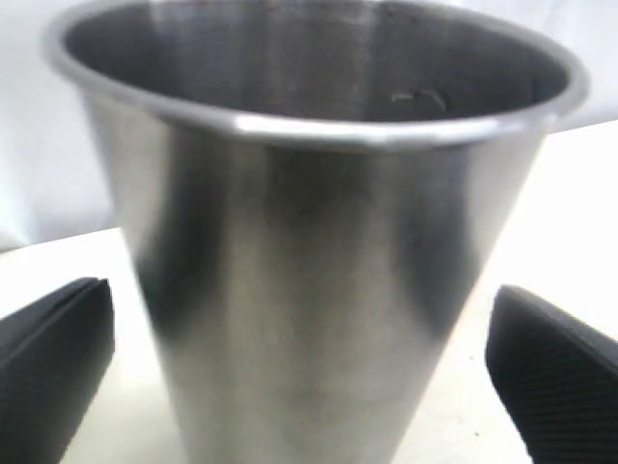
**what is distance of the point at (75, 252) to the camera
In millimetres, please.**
250 mm

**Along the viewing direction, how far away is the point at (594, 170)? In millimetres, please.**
373 mm

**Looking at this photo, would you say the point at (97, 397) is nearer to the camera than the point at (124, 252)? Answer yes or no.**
yes

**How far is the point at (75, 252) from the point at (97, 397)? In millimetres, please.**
94 mm

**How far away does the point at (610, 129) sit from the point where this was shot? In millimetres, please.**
450 mm

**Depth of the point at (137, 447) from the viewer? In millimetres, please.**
166 mm

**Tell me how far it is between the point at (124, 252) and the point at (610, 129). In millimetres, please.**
440 mm

